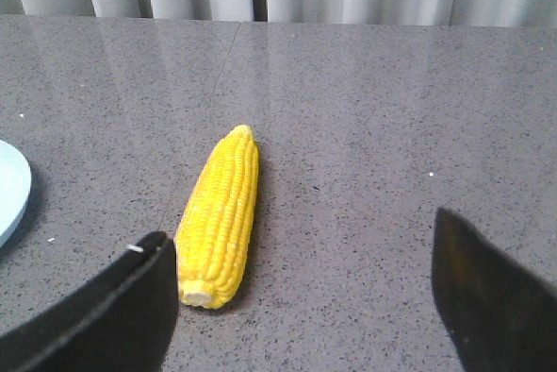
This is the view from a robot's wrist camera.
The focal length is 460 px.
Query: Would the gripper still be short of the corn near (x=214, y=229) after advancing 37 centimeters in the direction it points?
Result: No
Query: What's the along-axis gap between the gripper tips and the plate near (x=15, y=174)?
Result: 26.2 centimeters
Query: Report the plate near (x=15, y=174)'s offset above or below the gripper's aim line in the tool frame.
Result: 10.0 centimeters down
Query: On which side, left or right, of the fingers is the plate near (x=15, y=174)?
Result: Left
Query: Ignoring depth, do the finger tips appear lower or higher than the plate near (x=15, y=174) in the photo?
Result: Lower
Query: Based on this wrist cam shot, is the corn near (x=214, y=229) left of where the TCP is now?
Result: Yes
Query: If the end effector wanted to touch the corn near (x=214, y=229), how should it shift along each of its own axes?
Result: 6.0 centimeters left, 9.6 centimeters down and 16.7 centimeters forward
